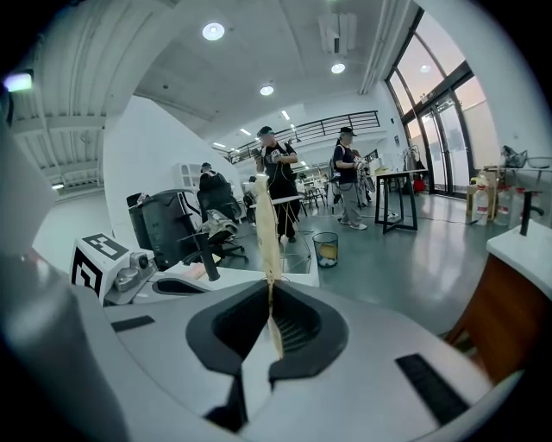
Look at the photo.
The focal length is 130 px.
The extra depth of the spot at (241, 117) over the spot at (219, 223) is 3.96m.
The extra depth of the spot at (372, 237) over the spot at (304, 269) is 0.22m.
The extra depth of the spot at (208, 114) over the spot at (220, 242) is 3.42m.
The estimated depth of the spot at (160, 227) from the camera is 1.24m.
